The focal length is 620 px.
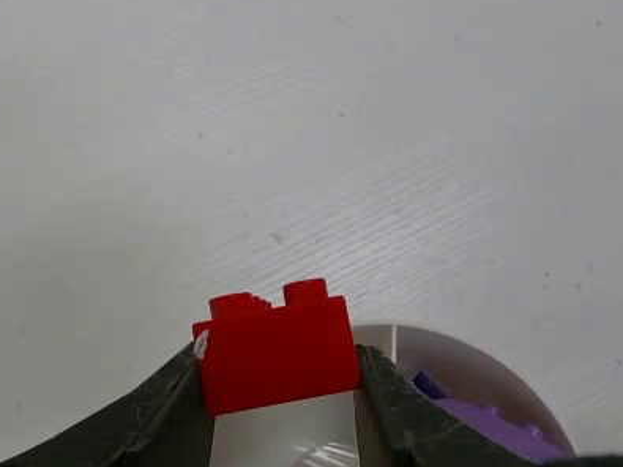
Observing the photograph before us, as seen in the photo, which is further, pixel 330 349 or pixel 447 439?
pixel 330 349

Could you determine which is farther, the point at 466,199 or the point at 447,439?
the point at 466,199

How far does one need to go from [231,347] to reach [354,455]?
81 millimetres

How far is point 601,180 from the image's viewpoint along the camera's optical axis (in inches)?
13.85

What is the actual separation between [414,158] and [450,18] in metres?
0.093

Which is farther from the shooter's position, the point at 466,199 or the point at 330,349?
the point at 466,199

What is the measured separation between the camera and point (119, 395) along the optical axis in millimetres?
279

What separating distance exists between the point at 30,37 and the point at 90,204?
0.097 metres

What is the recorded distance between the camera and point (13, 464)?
0.253 ft

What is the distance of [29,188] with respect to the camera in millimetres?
302

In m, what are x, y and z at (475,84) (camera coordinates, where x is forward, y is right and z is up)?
(0.358, 0.093, 0.084)

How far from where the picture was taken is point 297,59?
0.345m

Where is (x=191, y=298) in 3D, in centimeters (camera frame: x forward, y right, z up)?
(29.8, -5.8, -3.2)

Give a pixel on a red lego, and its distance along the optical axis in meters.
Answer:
(276, 347), 0.122 meters

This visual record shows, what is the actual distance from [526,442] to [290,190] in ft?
0.561

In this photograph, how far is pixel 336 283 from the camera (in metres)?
0.311

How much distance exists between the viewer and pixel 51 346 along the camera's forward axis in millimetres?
282

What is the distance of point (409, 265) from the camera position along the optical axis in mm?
320
